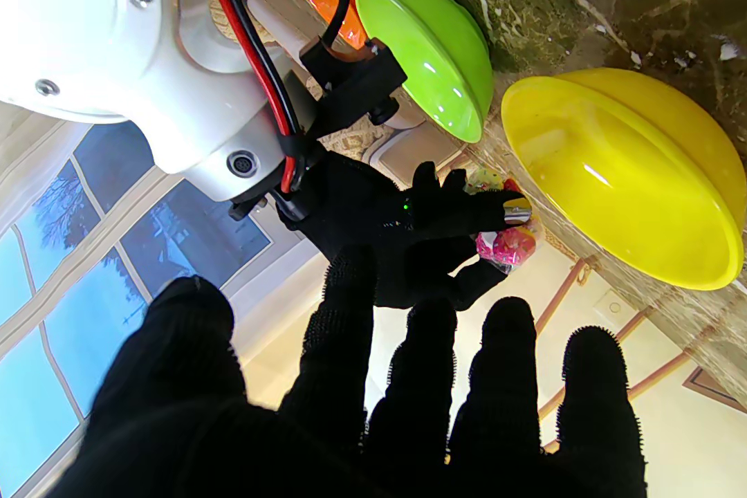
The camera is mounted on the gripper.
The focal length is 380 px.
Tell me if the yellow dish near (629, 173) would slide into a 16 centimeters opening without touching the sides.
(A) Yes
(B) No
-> A
